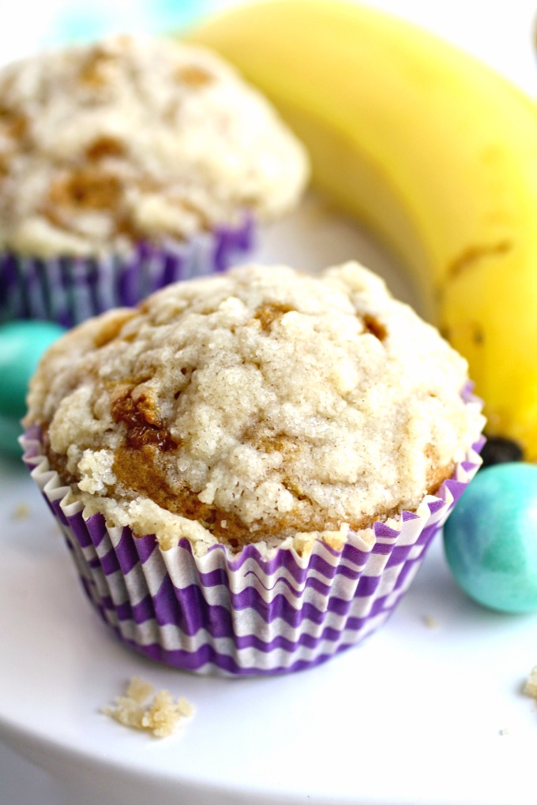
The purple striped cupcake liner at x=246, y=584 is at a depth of twenty-one centimetres.
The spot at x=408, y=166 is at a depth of thirty-one centimetres.
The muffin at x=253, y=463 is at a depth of twenty-one centimetres.
